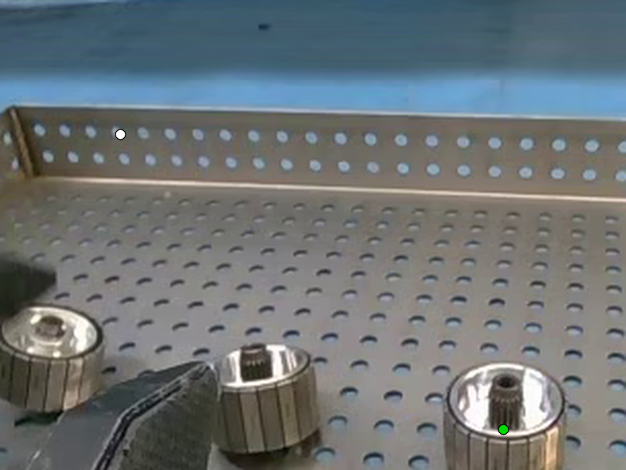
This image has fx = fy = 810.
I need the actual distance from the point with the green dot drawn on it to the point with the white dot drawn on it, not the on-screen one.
About 11.3 inches.
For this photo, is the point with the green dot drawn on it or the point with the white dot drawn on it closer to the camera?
The point with the green dot drawn on it.
